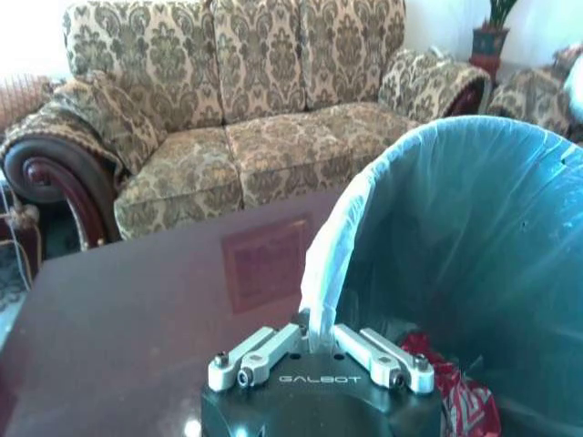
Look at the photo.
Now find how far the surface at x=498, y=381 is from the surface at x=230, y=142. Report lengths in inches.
56.2
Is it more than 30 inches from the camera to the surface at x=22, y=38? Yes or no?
Yes.
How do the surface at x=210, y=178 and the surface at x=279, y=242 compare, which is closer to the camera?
surface at x=279, y=242
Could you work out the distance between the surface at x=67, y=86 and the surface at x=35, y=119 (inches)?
5.9
